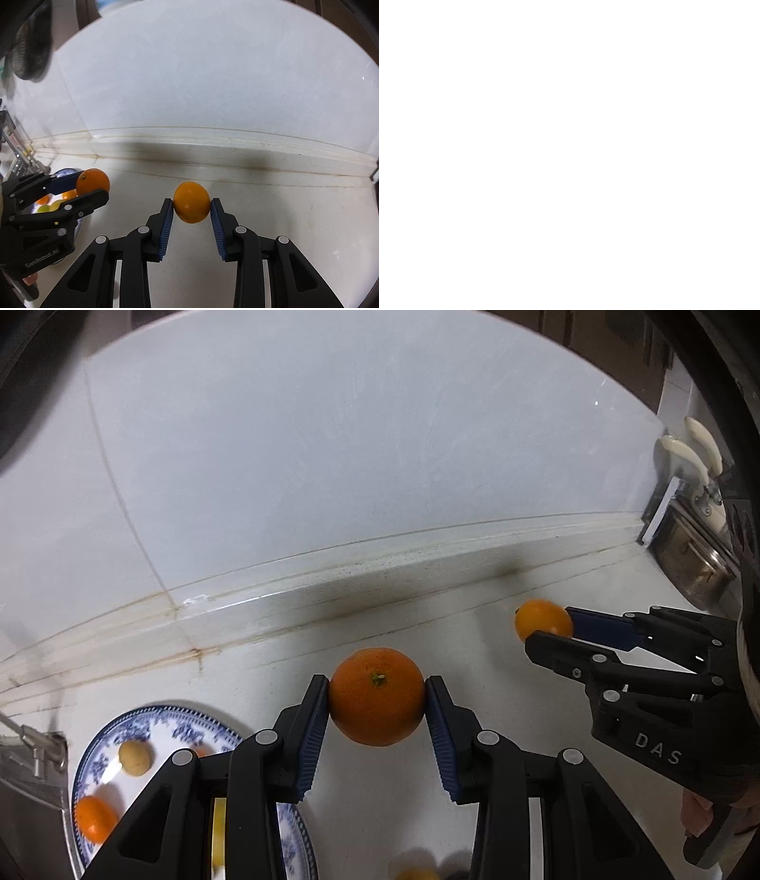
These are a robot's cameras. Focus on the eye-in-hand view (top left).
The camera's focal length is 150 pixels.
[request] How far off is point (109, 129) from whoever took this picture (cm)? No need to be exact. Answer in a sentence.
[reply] Measured from the camera, point (109, 129) is 23 cm away.
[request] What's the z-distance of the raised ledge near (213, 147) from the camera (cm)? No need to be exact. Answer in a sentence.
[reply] Relative to the camera, the raised ledge near (213, 147) sits at a depth of 21 cm.
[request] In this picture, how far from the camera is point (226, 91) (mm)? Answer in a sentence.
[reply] Point (226, 91) lies at roughly 154 mm from the camera.
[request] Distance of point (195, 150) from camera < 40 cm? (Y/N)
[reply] Y
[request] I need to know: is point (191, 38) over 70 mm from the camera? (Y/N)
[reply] Y
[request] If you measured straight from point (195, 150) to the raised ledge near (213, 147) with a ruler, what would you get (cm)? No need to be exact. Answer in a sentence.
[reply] The raised ledge near (213, 147) lies at a distance from point (195, 150) of about 3 cm.
